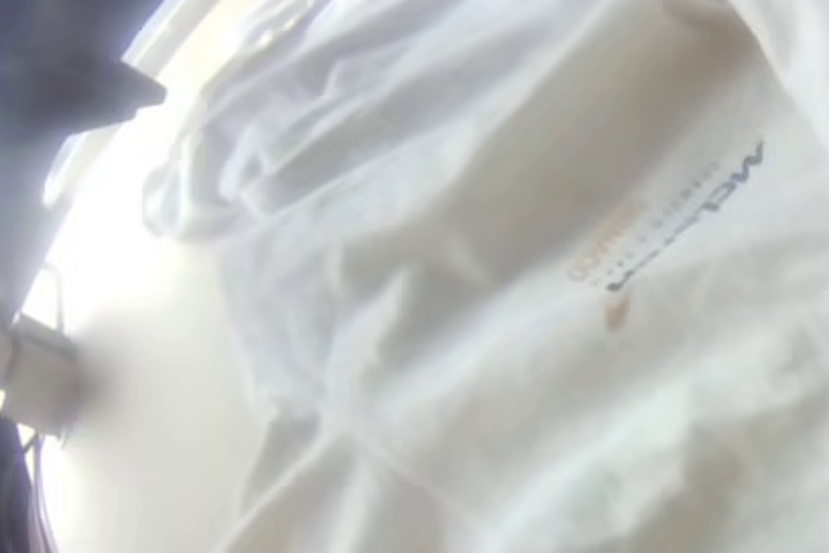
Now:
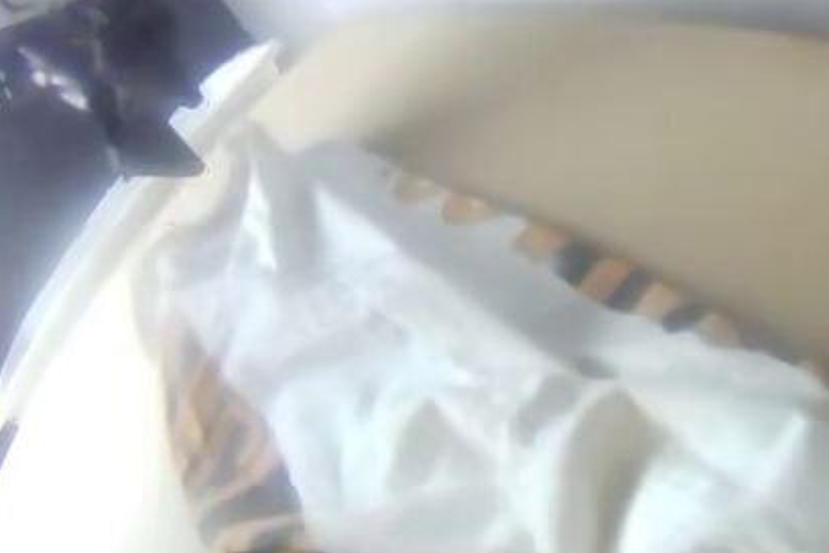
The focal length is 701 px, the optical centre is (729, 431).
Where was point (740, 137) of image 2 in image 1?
out of view
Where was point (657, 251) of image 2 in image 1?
out of view
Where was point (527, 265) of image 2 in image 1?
out of view
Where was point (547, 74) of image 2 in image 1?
out of view
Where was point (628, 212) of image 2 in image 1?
out of view
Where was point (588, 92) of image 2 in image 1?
out of view
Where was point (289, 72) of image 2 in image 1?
out of view
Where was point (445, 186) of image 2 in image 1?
out of view
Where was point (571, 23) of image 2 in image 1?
out of view
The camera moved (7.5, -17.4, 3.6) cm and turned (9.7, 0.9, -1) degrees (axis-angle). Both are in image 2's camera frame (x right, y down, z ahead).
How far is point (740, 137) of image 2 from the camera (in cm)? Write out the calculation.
In image 1: out of view, so can't triangulate
Depth by eye ~ 32.5 cm
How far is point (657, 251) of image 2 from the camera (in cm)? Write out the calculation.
In image 1: out of view, so can't triangulate
Depth by eye ~ 30.0 cm
